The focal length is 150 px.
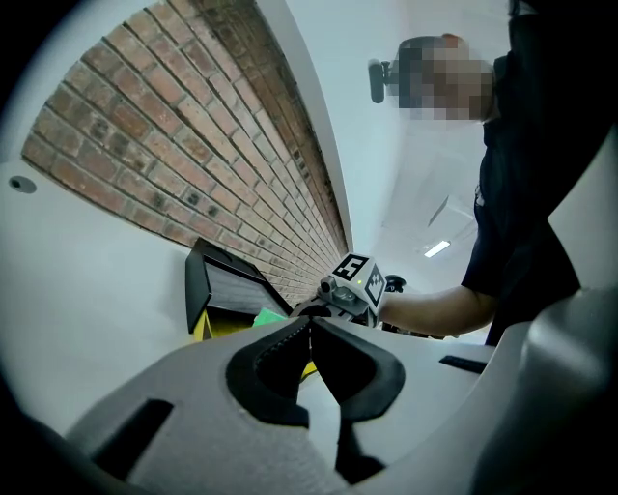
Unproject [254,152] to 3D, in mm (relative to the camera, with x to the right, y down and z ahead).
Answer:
(-197, -328, 454)

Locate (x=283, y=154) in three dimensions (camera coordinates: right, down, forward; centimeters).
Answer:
(-11.0, -37.8, 55.4)

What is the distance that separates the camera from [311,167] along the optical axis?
731 millimetres

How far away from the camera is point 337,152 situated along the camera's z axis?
23.61 inches

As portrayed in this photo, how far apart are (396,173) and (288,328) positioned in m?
2.880

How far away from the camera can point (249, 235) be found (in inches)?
24.25

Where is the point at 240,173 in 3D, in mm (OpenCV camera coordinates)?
(-240, -247, 455)

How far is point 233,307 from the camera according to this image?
21.2cm

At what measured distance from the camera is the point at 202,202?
15.47 inches

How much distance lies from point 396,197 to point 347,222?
2.296m

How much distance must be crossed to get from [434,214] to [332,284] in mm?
3419

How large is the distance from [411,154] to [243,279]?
2715 mm

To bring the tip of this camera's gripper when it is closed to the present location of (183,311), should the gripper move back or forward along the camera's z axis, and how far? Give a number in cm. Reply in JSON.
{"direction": "forward", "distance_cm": 8.4}

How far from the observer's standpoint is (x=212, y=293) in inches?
8.05

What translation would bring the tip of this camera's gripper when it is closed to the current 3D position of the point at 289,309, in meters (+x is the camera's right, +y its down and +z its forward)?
(-0.057, 0.105, 0.221)

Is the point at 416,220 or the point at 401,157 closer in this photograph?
the point at 401,157

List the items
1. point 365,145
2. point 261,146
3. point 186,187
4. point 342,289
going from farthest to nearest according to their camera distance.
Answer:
1. point 365,145
2. point 261,146
3. point 186,187
4. point 342,289

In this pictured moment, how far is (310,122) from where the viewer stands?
1.756 ft

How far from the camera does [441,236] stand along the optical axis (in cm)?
235.6

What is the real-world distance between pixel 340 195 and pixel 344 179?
0.584ft

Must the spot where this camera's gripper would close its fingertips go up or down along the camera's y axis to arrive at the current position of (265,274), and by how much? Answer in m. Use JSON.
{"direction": "down", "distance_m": 0.124}

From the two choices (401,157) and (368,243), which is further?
(368,243)

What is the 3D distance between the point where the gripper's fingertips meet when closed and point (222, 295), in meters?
0.197

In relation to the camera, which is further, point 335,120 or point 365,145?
point 365,145

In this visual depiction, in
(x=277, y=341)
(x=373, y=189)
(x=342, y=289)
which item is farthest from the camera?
(x=373, y=189)

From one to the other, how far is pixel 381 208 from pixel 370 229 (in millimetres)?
502

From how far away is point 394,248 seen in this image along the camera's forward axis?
424.7cm
